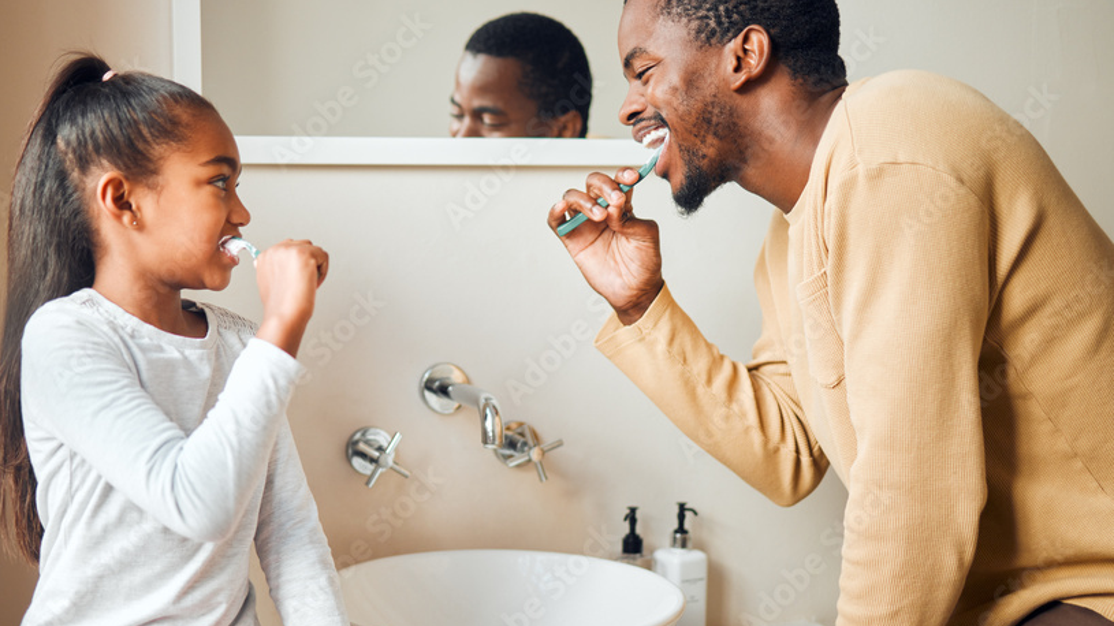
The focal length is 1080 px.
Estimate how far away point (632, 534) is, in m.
1.585
